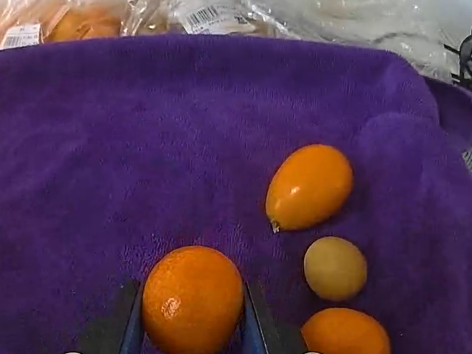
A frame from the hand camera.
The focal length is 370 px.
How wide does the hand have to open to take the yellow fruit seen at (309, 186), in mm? around 40mm
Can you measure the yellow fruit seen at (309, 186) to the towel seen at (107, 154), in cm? around 11.3cm
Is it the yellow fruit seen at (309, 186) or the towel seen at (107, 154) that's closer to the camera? the yellow fruit
